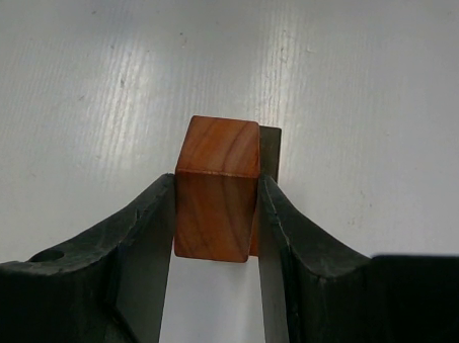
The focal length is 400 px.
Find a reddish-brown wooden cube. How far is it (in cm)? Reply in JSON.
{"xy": [217, 188], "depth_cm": 14.1}
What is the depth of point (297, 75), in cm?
30.8
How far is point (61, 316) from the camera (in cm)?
5.3
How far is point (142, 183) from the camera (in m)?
0.29
